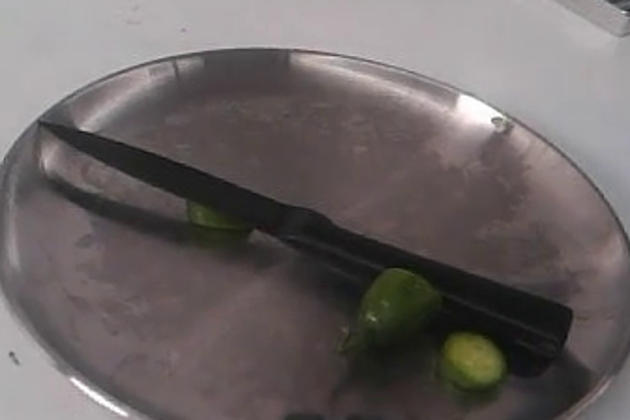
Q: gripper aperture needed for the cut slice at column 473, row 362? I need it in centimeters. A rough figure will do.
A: 2 cm
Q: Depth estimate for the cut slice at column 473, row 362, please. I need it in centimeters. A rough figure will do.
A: 33 cm
